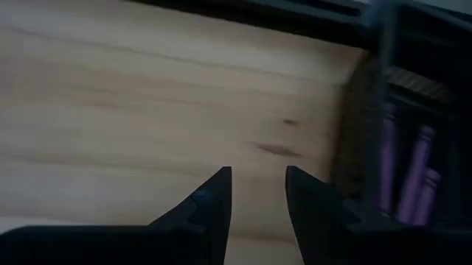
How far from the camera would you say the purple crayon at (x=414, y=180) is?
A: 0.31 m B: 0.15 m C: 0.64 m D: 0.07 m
B: 0.15 m
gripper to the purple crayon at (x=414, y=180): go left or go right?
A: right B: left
A: right
